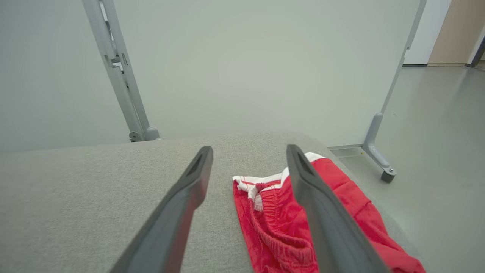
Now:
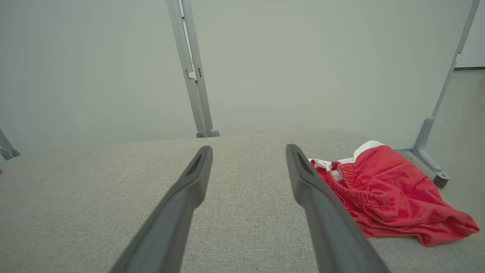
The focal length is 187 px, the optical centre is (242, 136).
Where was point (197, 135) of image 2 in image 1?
[131, 135]
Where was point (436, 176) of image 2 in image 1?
[384, 172]
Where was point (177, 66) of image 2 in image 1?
[94, 50]
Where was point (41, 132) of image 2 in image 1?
out of view
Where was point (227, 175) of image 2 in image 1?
[117, 206]
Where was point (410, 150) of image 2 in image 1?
[361, 145]
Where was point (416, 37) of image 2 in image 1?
[367, 29]
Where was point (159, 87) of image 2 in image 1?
[72, 76]
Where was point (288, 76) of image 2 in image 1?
[234, 67]
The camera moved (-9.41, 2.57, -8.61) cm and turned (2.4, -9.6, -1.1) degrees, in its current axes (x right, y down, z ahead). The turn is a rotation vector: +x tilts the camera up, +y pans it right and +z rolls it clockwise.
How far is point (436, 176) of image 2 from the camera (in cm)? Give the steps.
Match in image 1: (384, 172)
Lens distortion: too large to triangulate
Depth by eye: about 72.4 cm
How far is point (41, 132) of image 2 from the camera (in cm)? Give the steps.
Match in image 1: out of view, so can't triangulate
Depth by eye: about 83.5 cm
